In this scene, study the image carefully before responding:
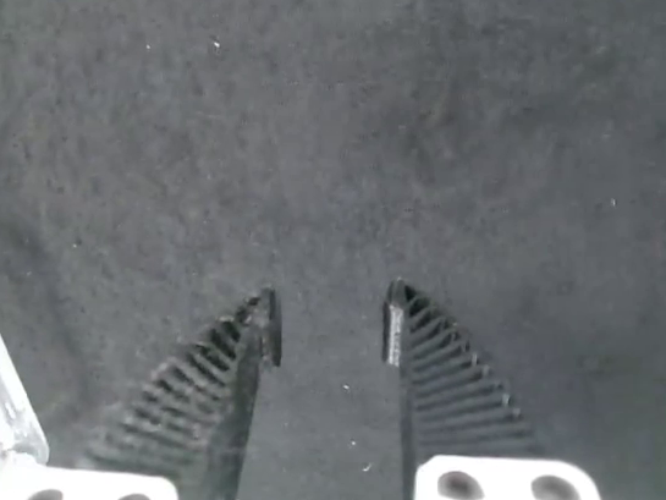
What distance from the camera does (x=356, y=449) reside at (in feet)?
0.638

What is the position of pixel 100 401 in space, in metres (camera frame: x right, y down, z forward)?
(-0.078, 0.051, 0.187)

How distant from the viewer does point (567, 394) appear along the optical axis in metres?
0.192

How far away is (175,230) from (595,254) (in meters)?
0.133

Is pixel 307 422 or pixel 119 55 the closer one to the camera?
pixel 119 55

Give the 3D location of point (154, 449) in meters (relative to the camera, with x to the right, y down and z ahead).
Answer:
(-0.028, 0.031, 0.087)

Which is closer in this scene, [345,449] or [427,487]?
[427,487]

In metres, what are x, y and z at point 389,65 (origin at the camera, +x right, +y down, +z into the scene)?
(0.016, -0.054, 0.160)

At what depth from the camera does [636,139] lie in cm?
16.8

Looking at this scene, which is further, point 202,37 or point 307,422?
point 307,422

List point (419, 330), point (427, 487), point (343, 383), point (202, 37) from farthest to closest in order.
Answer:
point (343, 383) > point (202, 37) > point (419, 330) > point (427, 487)

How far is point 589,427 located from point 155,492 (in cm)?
16.7

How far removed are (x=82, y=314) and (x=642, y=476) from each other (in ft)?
0.660

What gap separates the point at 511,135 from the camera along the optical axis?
16.6 centimetres

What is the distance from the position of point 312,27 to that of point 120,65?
5.8 centimetres

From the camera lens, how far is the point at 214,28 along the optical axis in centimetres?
15.8

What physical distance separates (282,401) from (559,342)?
0.094m

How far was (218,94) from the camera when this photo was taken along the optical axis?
16.3 centimetres

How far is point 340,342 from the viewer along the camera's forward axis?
0.602 feet

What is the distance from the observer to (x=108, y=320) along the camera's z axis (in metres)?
0.180

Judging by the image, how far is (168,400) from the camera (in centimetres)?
9.5

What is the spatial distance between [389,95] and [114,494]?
0.126 meters

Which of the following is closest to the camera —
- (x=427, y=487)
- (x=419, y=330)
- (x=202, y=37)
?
(x=427, y=487)
